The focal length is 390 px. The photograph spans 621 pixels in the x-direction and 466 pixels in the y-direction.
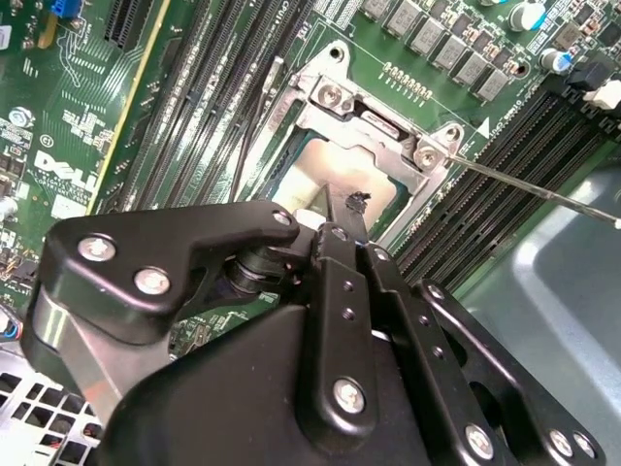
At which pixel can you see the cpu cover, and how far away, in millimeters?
(388, 131), 148 millimeters

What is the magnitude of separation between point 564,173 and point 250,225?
0.457 feet

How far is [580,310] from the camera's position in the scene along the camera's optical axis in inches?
5.74

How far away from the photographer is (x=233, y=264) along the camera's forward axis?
0.348ft

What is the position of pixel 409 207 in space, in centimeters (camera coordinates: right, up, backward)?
(4.4, 1.0, -16.7)

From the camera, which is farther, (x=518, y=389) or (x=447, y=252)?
(x=447, y=252)

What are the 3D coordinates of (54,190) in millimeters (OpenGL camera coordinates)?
(-110, 17, -165)

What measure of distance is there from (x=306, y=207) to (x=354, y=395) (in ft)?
0.343

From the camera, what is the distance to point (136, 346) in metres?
0.068

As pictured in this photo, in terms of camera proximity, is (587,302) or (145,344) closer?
(145,344)

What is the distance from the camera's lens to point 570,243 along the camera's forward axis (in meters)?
0.164

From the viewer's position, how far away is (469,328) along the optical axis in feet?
0.351

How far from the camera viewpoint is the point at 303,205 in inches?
6.30

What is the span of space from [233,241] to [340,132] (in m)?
0.072

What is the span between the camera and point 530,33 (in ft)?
0.446

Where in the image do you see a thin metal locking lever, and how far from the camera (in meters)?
[525, 185], 0.115 meters

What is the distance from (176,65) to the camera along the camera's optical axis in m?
0.138

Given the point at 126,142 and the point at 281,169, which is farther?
the point at 281,169

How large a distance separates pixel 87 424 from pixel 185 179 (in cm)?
18.3
